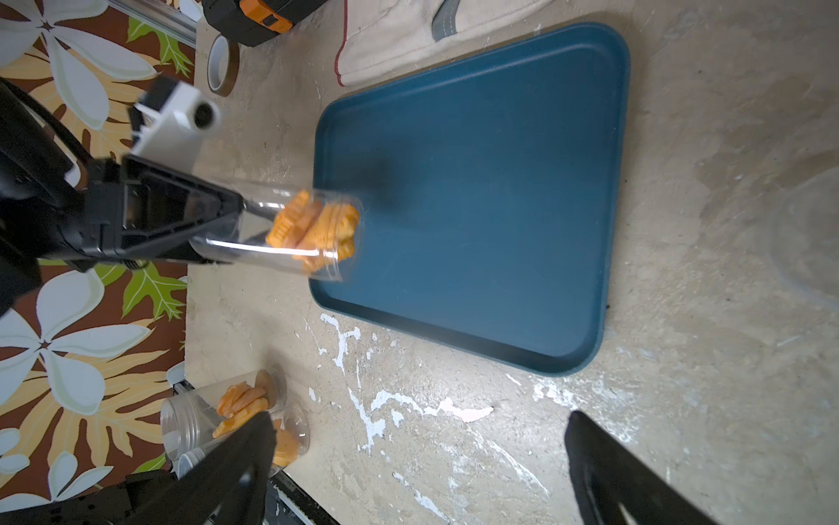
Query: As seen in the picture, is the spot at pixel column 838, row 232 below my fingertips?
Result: No.
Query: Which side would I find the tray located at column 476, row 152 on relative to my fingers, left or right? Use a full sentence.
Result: With respect to the fingers, the tray located at column 476, row 152 is located on the right.
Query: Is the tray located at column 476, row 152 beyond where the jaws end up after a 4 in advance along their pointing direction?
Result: Yes.
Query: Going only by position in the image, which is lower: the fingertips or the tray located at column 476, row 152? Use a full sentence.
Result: In the image, the fingertips appear lower than the tray located at column 476, row 152.
